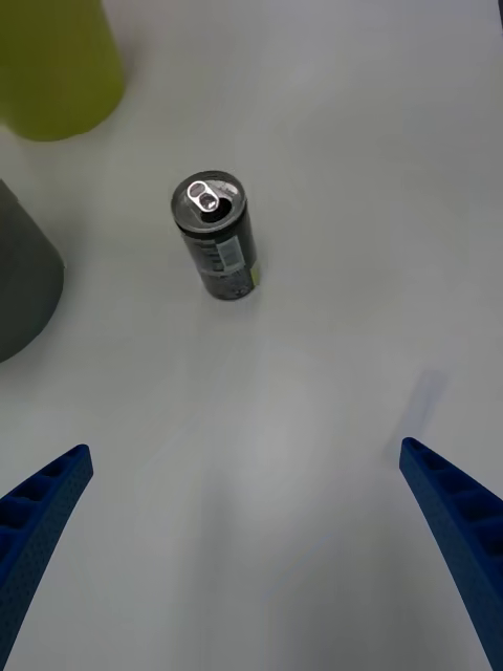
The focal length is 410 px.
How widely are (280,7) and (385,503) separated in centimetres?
58.0

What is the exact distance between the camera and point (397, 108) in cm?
43.0

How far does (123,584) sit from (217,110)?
46.8cm

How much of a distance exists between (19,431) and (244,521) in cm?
20.8

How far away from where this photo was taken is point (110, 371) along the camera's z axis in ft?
1.184

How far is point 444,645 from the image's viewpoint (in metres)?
0.263

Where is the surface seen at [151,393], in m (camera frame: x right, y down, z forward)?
(-0.083, 0.047, 0.349)

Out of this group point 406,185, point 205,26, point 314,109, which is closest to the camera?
point 406,185

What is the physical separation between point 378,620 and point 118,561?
0.188m

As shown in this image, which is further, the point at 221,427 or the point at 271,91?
the point at 271,91

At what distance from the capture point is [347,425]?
1.049 feet

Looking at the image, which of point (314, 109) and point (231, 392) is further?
point (314, 109)

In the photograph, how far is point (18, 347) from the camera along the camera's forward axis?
0.377 meters

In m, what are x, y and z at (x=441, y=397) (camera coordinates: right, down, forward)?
(0.149, 0.047, 0.319)

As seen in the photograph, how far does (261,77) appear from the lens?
47.2cm

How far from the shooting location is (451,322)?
0.339 metres

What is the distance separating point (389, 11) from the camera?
1.600 ft

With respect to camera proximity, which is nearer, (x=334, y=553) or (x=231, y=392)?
(x=334, y=553)

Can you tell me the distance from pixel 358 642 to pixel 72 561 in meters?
0.212

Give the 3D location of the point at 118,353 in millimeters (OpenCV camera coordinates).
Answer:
(-117, 14, 366)

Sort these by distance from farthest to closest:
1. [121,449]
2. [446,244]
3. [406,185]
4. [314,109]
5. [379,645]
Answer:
[314,109], [406,185], [446,244], [121,449], [379,645]

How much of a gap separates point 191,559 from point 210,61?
1.745 feet

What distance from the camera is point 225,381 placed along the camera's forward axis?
13.56 inches
